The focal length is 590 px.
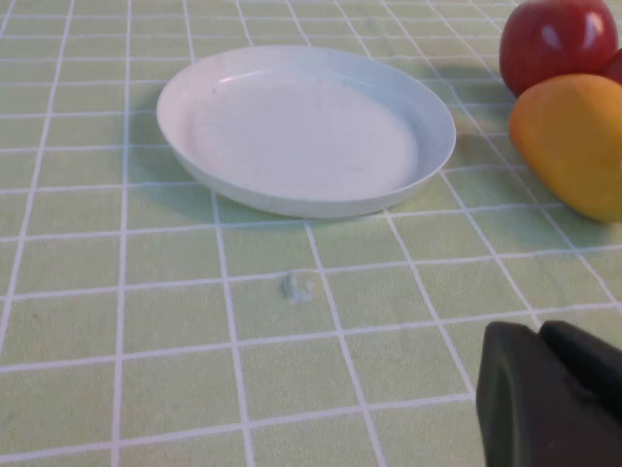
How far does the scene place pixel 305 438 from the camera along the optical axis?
8.88 inches

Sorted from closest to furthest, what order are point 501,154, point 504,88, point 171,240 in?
point 171,240 < point 501,154 < point 504,88

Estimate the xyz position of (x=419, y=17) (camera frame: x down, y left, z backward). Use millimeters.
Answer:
(-211, -105, -555)

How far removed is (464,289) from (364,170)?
0.10m

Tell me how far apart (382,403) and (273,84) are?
26.5cm

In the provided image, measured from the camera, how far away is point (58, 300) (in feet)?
0.87

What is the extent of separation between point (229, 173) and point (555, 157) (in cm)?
18.5

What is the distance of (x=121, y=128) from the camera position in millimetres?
374

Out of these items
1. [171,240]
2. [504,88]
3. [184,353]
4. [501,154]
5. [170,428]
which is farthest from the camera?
[504,88]

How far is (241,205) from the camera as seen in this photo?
1.070 feet

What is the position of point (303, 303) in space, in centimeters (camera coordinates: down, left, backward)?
(2.9, 0.2, -27.6)

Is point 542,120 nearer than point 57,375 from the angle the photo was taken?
No

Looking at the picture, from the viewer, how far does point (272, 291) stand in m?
0.28

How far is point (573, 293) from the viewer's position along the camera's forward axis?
11.68 inches

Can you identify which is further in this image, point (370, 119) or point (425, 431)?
point (370, 119)

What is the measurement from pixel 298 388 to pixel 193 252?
0.09 metres

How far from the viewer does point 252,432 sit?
0.23 meters

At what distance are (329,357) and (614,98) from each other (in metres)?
0.22

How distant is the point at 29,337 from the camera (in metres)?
0.25

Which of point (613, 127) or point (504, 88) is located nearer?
point (613, 127)

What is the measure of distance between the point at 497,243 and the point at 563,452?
0.870ft

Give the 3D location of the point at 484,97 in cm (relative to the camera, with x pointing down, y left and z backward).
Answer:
(-10.9, -13.4, -44.6)

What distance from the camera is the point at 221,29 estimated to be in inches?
19.57
